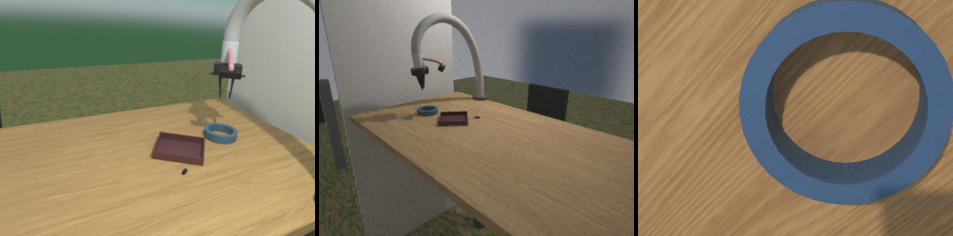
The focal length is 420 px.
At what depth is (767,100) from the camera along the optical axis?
20.1cm

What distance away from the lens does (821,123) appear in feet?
0.730

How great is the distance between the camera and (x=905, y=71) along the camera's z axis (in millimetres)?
207

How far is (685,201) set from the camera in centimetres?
25.0

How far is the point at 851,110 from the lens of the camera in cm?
21.8

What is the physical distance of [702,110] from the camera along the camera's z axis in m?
0.227

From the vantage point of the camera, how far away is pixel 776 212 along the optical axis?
0.247 metres

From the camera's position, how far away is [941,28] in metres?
0.198
